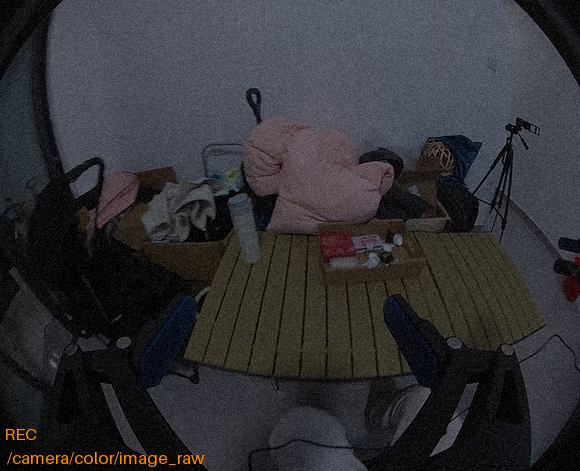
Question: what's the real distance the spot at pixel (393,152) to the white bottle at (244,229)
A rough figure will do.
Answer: 32 in

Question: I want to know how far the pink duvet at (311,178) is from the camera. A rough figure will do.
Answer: 28 in

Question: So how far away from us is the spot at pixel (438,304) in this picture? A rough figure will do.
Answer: 20 in

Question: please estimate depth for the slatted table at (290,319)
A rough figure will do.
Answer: 21 in

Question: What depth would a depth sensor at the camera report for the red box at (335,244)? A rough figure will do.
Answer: 27 in

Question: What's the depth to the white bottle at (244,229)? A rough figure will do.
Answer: 25 in

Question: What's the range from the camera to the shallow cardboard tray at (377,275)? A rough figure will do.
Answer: 23 in

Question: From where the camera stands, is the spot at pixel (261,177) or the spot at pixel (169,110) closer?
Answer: the spot at pixel (261,177)

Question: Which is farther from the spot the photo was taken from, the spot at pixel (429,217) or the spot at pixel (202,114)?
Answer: the spot at pixel (202,114)

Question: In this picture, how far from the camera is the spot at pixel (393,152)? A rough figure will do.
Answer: 38 in

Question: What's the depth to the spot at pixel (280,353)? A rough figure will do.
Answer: 18 in

